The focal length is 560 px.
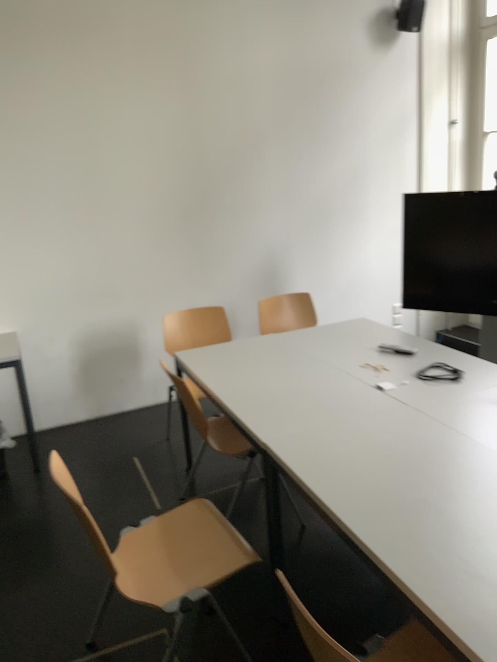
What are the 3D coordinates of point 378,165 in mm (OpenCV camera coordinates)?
(1068, -1296, 4562)

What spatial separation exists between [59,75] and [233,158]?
1259mm

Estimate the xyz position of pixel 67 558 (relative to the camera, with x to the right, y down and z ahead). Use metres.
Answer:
(-0.81, 1.05, 2.50)

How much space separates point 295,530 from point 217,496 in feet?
1.53

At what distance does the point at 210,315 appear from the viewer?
3.51 metres

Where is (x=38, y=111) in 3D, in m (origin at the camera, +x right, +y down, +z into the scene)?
(-1.29, -1.32, 3.46)

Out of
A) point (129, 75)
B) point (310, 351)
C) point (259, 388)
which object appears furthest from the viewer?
point (129, 75)

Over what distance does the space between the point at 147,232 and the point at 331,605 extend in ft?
8.80

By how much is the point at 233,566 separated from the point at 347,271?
3293 mm

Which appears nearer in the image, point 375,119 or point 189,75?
point 189,75

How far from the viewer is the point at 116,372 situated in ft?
13.2

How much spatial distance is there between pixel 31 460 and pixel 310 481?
7.94 ft

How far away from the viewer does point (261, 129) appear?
409 centimetres

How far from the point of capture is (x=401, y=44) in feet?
14.4

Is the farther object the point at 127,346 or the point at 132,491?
the point at 127,346

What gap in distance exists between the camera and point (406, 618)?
1947mm

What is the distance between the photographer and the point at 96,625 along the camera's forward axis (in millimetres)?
2105

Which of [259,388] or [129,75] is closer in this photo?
[259,388]

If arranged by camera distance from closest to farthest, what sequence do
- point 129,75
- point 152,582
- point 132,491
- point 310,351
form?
1. point 152,582
2. point 310,351
3. point 132,491
4. point 129,75

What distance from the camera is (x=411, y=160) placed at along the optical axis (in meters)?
4.68

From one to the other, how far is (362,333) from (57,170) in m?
2.18

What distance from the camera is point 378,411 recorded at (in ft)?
6.81

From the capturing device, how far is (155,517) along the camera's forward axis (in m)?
2.03
